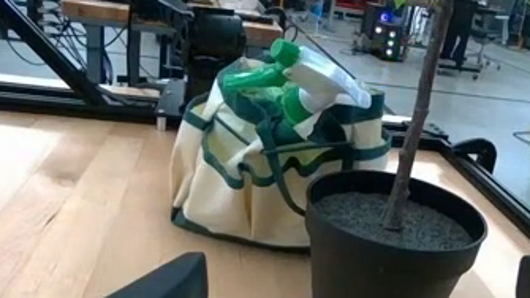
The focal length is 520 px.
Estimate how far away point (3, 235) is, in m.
0.403
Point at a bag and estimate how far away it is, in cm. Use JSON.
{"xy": [247, 164], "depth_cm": 40.1}
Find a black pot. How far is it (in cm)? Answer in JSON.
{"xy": [383, 286], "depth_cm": 30.4}
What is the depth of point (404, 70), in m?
4.707
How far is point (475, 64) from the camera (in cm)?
502.8
